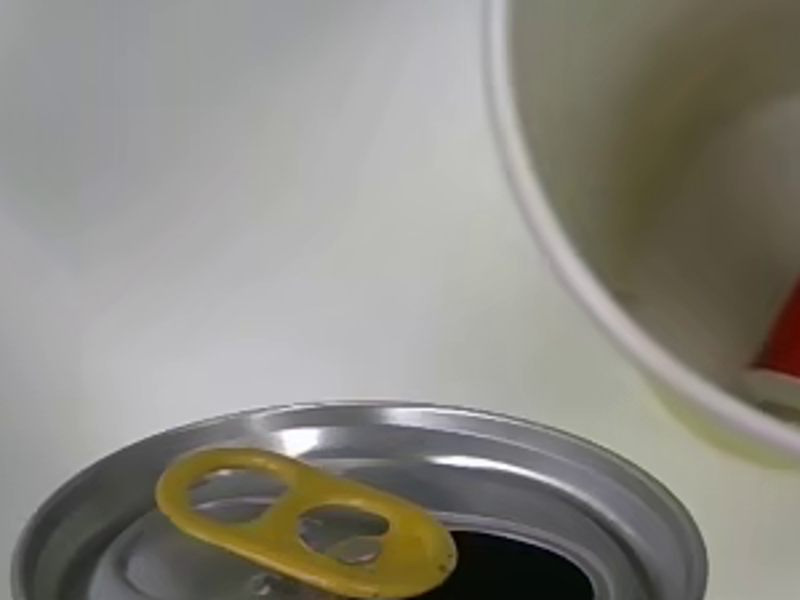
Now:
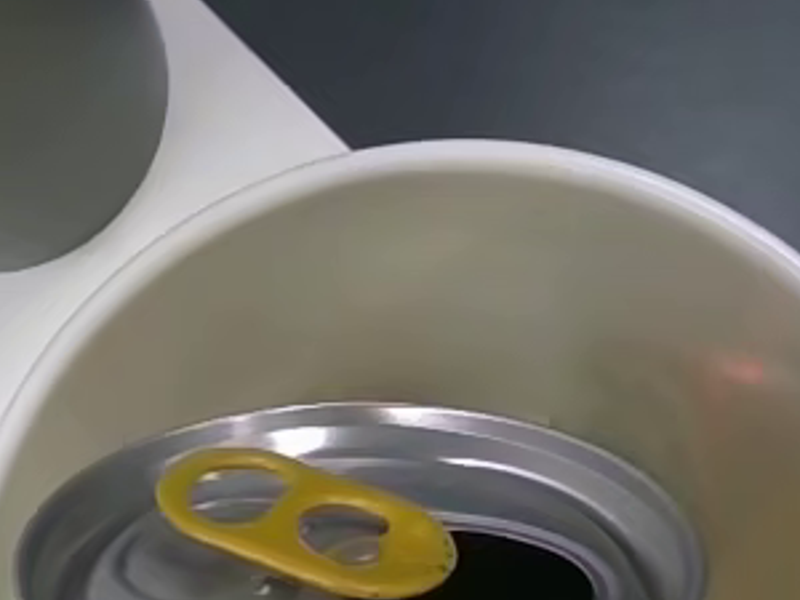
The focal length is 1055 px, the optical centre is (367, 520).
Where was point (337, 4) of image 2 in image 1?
out of view
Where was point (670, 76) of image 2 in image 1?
out of view
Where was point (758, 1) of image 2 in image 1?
out of view
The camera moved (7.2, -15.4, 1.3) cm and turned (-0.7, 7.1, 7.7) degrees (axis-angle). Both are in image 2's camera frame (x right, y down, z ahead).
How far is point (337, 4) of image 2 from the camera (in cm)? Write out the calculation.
In image 1: out of view, so can't triangulate
Depth ≈ 47.6 cm
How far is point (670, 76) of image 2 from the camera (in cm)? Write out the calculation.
In image 1: out of view, so can't triangulate
Depth ≈ 46.8 cm
